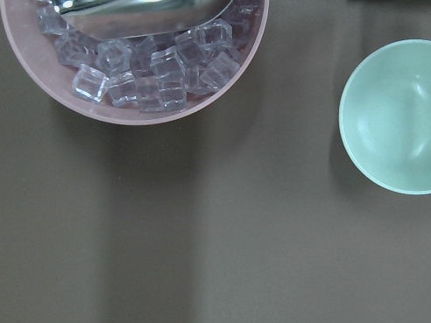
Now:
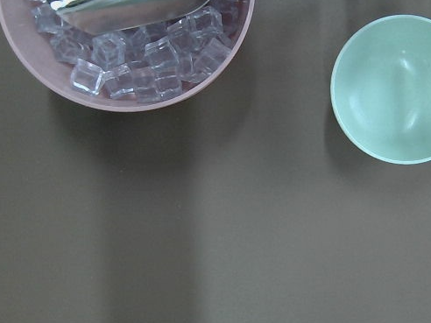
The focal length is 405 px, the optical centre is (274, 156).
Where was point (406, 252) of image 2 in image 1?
[403, 280]
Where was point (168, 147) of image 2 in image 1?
[169, 156]
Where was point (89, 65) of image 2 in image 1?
[93, 71]
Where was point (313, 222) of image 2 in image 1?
[311, 243]
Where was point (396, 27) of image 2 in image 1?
[411, 51]
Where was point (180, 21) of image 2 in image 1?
[189, 31]
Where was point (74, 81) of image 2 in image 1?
[77, 87]
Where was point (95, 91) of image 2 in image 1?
[98, 98]
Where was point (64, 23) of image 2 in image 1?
[69, 26]
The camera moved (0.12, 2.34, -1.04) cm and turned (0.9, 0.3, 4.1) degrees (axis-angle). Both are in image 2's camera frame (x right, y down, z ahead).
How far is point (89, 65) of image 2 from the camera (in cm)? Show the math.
In image 1: (93, 71)
Lens distortion: small
With the camera's turn undone = (93, 71) rotated by (-0.9, -0.3, -4.1) degrees = (86, 91)
Shift in y = 91 - 65 = 26 px
Pixels from centre = 91 - 156 = -65 px
Depth = (focal length · move down - pixels from centre · move ahead) / shift = (405 · 2.34 - (-65) · (-1.04)) / 26 = (947.7 - 67.6) / 26 = 880.1 / 26 = 33.9 cm
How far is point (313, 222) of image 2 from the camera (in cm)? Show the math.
In image 1: (311, 243)
Lens distortion: small
With the camera's turn undone = (311, 243) rotated by (-0.9, -0.3, -4.1) degrees = (315, 247)
Shift in y = 247 - 222 = 25 px
Pixels from centre = 247 - 156 = 91 px
Depth = (focal length · move down - pixels from centre · move ahead) / shift = (405 · 2.34 - 91 · (-1.04)) / 25 = (947.7 - (-94.64)) / 25 = 1042.34 / 25 = 41.7 cm
